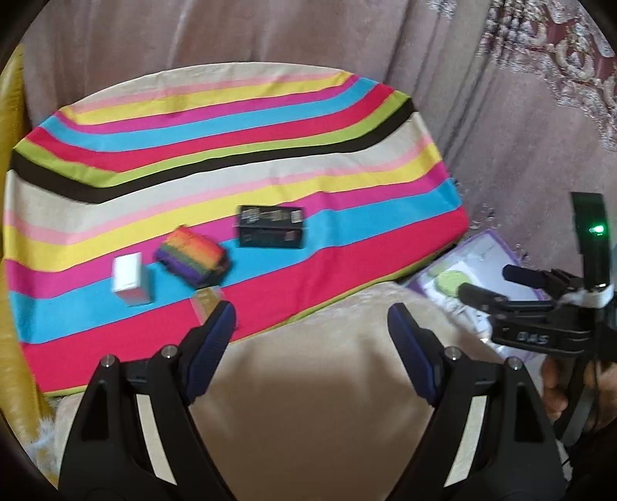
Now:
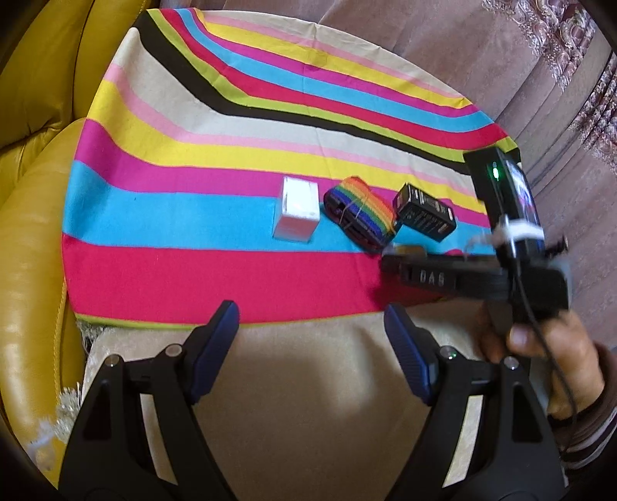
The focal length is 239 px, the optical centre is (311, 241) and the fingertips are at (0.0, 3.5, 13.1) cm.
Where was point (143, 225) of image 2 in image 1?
[58, 321]
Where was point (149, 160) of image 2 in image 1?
[52, 270]
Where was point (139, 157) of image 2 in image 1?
[46, 270]
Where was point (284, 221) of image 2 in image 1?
[120, 294]
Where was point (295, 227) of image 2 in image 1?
[131, 295]
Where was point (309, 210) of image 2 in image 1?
[129, 281]
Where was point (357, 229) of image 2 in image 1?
[181, 277]
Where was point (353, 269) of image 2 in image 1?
[190, 312]
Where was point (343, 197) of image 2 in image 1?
[163, 253]
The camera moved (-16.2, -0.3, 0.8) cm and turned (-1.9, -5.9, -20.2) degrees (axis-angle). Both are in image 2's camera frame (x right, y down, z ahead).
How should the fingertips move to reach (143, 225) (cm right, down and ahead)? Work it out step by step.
Match in image 1: (58, 321)
Lens distortion: too large to triangulate
Depth ≈ 17.8 cm
Right of the camera ≈ -15.4 cm
Down from the camera ≈ -1.4 cm
From the fingertips = (right, down, depth) - fingertips = (-15.4, -1.4, 17.8) - (0.0, 3.5, 13.1) = (-15.4, -4.9, 4.7) cm
Between the fingers? no
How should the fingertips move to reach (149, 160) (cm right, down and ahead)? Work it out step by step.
Match in image 1: (52, 270)
Lens distortion: too large to triangulate
Depth ≈ 20.8 cm
Right of the camera ≈ -18.1 cm
Down from the camera ≈ -9.0 cm
From the fingertips = (right, down, depth) - fingertips = (-18.1, -9.0, 20.8) - (0.0, 3.5, 13.1) = (-18.1, -12.5, 7.7) cm
Between the fingers? no
